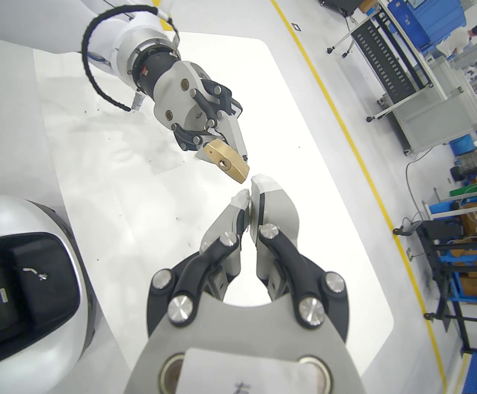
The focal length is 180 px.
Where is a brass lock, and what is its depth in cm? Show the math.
Pixel: (219, 152)
Edge pixels: (208, 143), (247, 176)
Size in pixels = sqrt((247 - 208)**2 + (176 - 143)**2) = 51 px
True size ~ 4.6 cm
Distance from the camera = focal length * true size / size in pixels = 180 * 4.6 / 51 = 16.2 cm
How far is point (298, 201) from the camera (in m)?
0.453
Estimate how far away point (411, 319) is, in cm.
155.4
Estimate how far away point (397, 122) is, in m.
2.708
